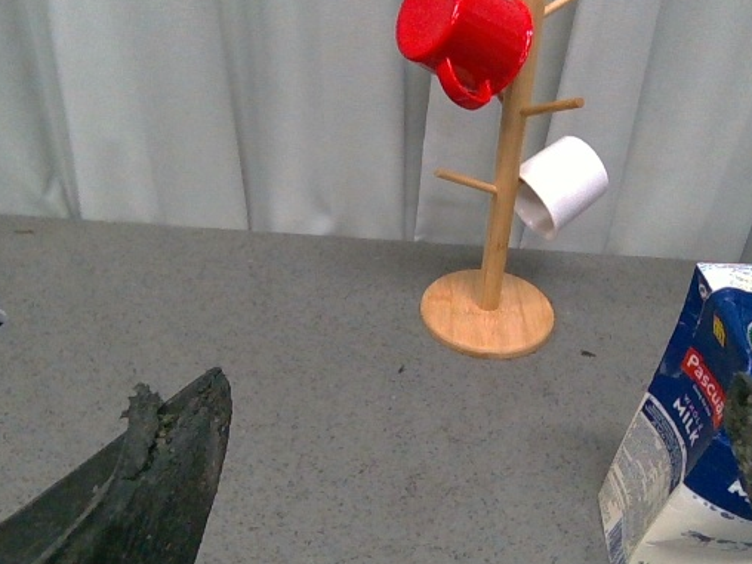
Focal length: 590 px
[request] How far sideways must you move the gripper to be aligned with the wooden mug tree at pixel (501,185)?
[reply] My estimate is 6.2 cm right.
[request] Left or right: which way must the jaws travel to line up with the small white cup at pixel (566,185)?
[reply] I'd say right.
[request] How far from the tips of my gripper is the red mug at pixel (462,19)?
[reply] 33.2 cm in a straight line.
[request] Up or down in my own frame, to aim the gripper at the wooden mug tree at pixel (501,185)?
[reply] For pointing at the wooden mug tree at pixel (501,185), the required vertical shift in the gripper's frame is down.
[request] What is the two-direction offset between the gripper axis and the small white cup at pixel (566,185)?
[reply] The gripper should go 11.7 cm right and 11.0 cm down.
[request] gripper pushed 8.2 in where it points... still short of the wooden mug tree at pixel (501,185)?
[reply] yes
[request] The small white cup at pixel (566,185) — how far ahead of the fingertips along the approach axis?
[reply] 39.7 cm along the approach axis.
